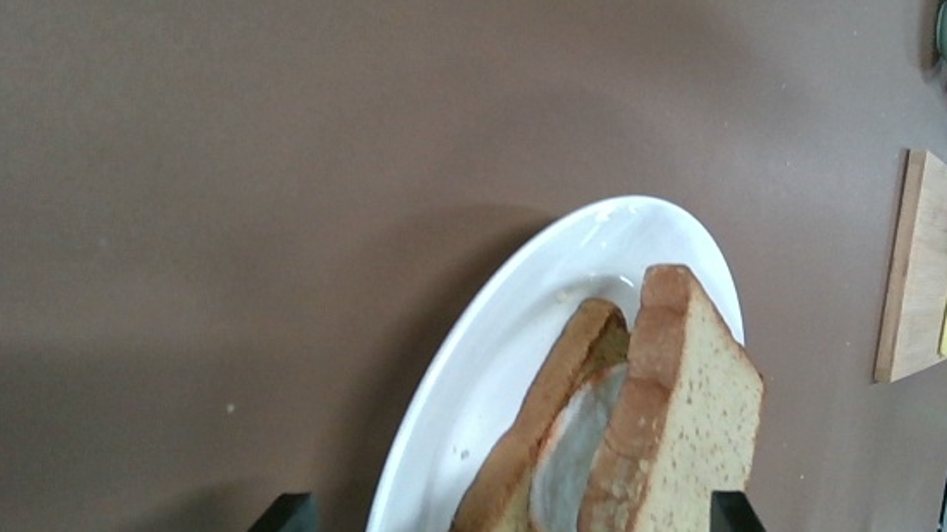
Does the hand have to go higher or lower in its camera image to point at the white plate seen at <598, 250>?
Answer:
up
How far do I shift left or right to line up with the white plate seen at <598, 250>?
Answer:
right 1.0 inches
What's the forward offset of the white plate seen at <598, 250> from the fingertips along the tool axis?
Answer:
roughly 3.2 inches
